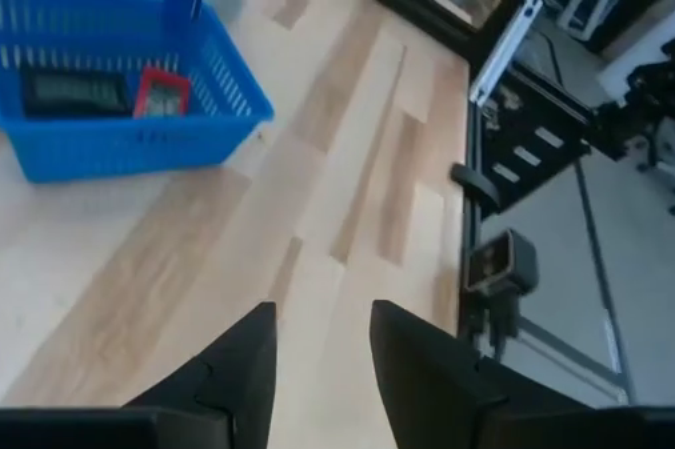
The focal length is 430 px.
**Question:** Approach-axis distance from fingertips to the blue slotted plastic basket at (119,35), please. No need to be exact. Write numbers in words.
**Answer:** twenty-three centimetres

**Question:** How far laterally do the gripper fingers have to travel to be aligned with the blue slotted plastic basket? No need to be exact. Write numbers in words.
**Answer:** thirteen centimetres left

